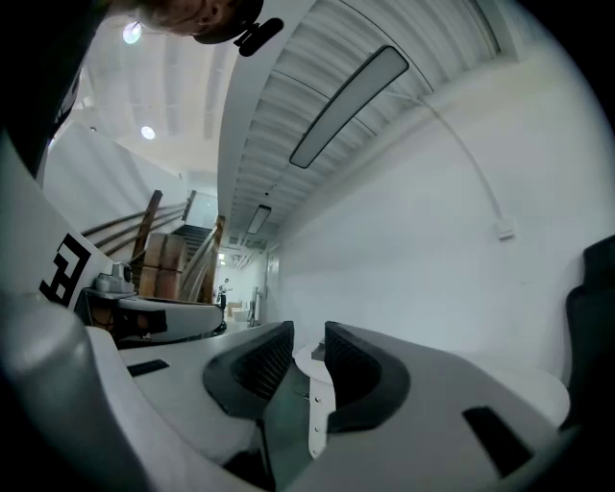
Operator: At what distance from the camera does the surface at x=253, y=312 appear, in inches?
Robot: About 143.7 in from the camera.
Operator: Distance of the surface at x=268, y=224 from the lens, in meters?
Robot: Roughly 3.626 m.
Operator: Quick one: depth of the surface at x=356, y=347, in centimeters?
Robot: It's roughly 7.1 cm from the lens.
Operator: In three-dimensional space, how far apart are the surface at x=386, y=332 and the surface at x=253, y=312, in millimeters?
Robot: It's about 3680 mm.
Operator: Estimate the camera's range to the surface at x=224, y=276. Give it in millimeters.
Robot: Close to 4420 mm.
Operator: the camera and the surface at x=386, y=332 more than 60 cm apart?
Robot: Yep.
